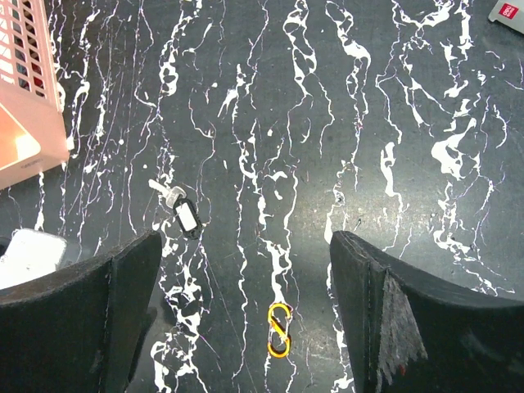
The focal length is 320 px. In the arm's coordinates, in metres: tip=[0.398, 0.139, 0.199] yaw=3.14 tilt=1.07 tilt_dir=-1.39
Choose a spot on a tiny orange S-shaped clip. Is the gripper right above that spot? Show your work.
Tiny orange S-shaped clip: pixel (279, 354)
Going straight down, the gripper lands at: (306, 243)
Gap right in the picture ≈ -0.030 m
Gap up in the picture ≈ -0.108 m
Picture right, in the arm's axes = (cos(yaw), sin(yaw)) = (cos(3.14), sin(3.14)) = (-1.000, 0.002)
Picture up, in the arm's axes = (-sin(yaw), cos(yaw)) = (-0.002, -1.000)
Move = gap right × picture right + gap up × picture up = -0.030 × (-1.000, 0.002) + (-0.108) × (-0.002, -1.000) = (0.030, 0.108) m
New position = tip + move = (0.398, 0.139) + (0.030, 0.108) = (0.428, 0.247) m
Distance to move = √(0.030² + 0.108²) = 0.112 m
Lined up (within 0.02 m)? 0.112 ≥ 0.02, so no
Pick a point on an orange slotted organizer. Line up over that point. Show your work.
Orange slotted organizer: pixel (33, 120)
Going straight down, the gripper lands at: (306, 243)
Gap right in the picture ≈ -0.311 m
Gap up in the picture ≈ 0.146 m
Picture right, in the arm's axes = (cos(yaw), sin(yaw)) = (cos(3.14), sin(3.14)) = (-1.000, 0.002)
Picture up, in the arm's axes = (-sin(yaw), cos(yaw)) = (-0.002, -1.000)
Move = gap right × picture right + gap up × picture up = -0.311 × (-1.000, 0.002) + 0.146 × (-0.002, -1.000) = (0.311, -0.147) m
New position = tip + move = (0.398, 0.139) + (0.311, -0.147) = (0.709, -0.008) m
Distance to move = √(0.311² + (-0.147)²) = 0.344 m
Lined up before the move (within 0.02 m)? 0.344 ≥ 0.02, so no
